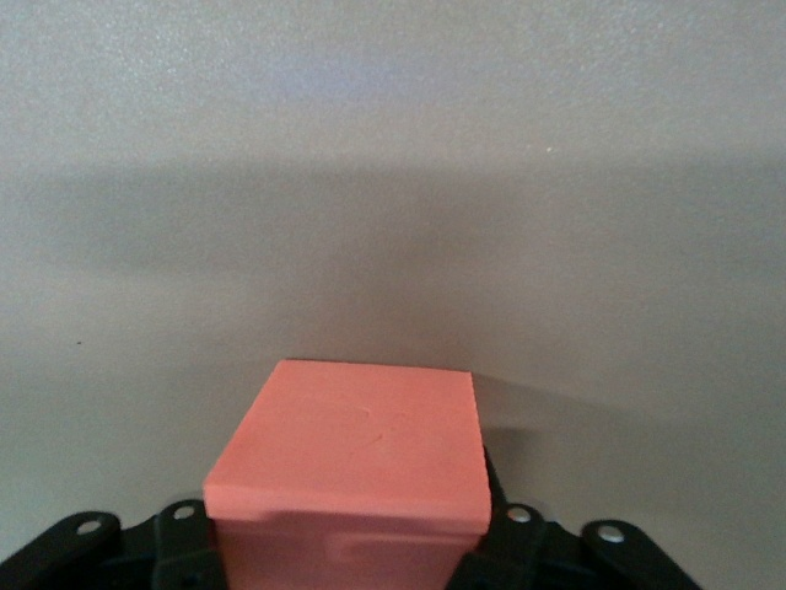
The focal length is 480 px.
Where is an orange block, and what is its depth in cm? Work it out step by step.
Position in the image: (348, 482)
Edges: (209, 475), (485, 475)
Size in pixels = 485 - 209 = 276 px
Actual size ≈ 6.3 cm
Depth = focal length * actual size / size in pixels = 480 * 6.3 / 276 = 11.0 cm
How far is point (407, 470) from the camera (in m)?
0.110
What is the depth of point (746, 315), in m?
0.133
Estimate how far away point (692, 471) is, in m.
0.154
